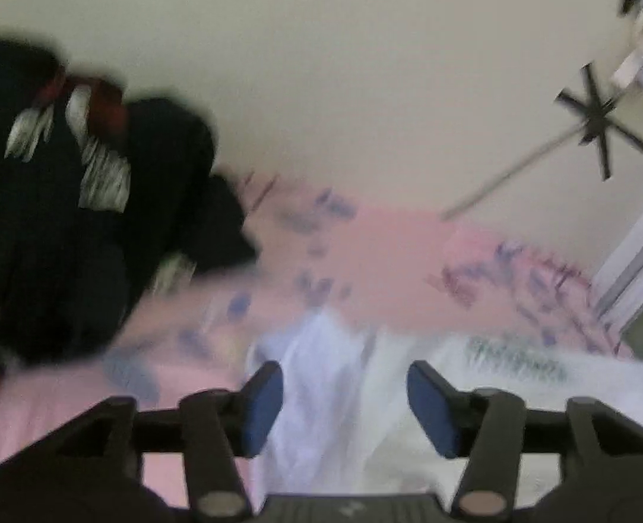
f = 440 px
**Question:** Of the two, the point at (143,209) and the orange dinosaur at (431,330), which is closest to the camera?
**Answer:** No orange dinosaur in this image.

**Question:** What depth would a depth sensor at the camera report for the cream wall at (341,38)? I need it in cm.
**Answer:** 40.8 centimetres.

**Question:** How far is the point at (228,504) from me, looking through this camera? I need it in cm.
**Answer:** 6.0 centimetres.

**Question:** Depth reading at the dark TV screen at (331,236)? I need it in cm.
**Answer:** Not in the image.

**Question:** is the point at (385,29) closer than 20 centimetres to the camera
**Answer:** No.

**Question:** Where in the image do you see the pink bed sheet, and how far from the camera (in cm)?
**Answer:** (388,229), 53.6 centimetres

